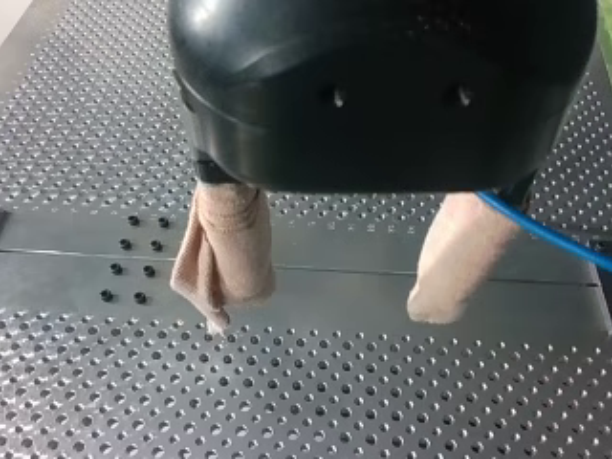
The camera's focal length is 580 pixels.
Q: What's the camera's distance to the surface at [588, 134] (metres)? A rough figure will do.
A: 0.66 metres
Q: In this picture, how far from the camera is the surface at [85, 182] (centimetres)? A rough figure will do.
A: 62 centimetres
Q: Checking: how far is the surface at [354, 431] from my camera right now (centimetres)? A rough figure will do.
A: 44 centimetres
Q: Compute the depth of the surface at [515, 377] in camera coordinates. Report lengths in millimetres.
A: 473 millimetres
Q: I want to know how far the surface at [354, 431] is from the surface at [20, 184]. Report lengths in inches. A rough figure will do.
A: 17 inches
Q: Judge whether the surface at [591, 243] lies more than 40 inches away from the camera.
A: No
